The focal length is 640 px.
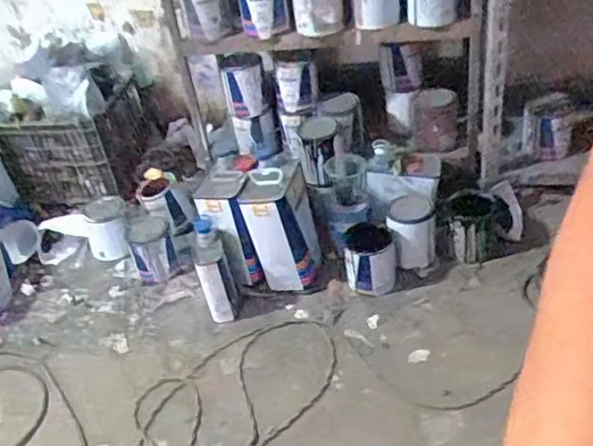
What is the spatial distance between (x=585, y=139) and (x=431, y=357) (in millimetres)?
699

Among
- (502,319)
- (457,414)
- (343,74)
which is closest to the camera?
(457,414)

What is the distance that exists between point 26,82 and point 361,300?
3.563 feet

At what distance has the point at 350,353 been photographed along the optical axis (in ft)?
4.04

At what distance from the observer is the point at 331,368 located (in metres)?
1.21

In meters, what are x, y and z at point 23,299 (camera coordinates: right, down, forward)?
(-0.653, 0.183, 1.518)

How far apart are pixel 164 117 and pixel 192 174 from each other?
0.600ft

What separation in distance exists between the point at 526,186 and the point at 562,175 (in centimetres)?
11.9

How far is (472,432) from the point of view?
1.07m

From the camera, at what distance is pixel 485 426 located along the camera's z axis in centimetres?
107.6

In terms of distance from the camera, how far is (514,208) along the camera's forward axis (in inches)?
54.53

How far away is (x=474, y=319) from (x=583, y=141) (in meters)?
0.55

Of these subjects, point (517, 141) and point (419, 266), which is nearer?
point (419, 266)

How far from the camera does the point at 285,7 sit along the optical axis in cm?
120.1

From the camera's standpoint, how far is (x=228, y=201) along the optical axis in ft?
4.14

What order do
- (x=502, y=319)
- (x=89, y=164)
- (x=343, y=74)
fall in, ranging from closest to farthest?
1. (x=502, y=319)
2. (x=343, y=74)
3. (x=89, y=164)

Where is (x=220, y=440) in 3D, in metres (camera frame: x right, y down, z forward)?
(-0.135, 0.388, 1.133)

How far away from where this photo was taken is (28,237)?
1632 mm

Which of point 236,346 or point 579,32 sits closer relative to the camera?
point 236,346

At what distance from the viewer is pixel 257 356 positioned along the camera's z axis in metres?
1.26

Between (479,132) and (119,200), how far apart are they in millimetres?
893

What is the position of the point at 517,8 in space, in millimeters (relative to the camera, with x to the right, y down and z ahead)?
(424, -411, 1219)

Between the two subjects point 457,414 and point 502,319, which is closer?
point 457,414
